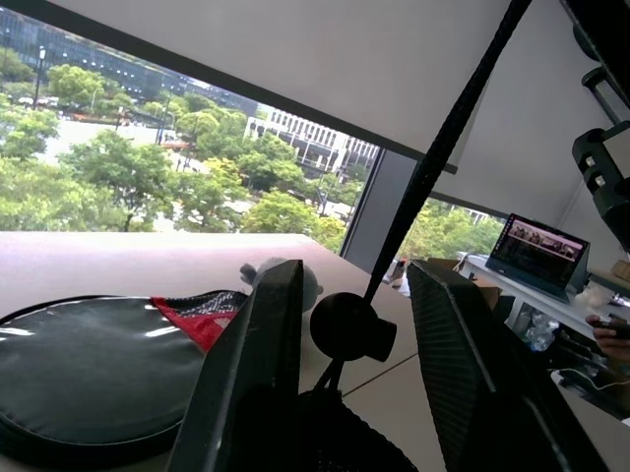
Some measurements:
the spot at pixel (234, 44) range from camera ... 58 centimetres
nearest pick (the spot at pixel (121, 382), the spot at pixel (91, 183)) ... The spot at pixel (121, 382)
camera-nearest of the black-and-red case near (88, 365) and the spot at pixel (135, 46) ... The black-and-red case near (88, 365)
